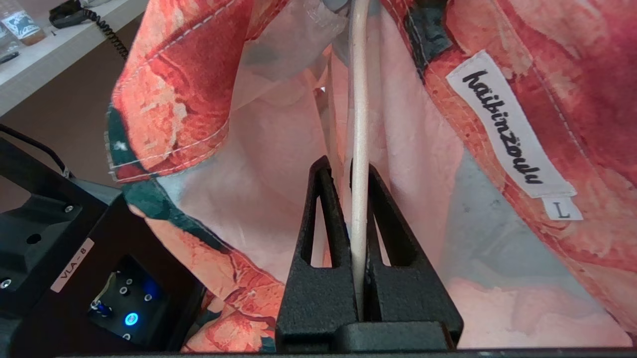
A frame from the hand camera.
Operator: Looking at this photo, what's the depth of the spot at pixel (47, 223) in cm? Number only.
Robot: 21.9
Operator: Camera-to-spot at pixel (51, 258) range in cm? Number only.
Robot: 21.1
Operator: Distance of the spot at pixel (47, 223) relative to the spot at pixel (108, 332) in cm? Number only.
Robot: 12.5
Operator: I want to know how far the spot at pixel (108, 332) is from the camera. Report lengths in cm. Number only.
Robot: 28.3
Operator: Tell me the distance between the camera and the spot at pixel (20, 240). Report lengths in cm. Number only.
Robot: 21.0
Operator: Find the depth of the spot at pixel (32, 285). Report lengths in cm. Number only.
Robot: 20.1
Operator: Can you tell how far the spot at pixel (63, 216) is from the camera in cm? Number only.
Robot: 22.4
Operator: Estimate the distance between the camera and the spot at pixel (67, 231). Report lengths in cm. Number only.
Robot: 22.1
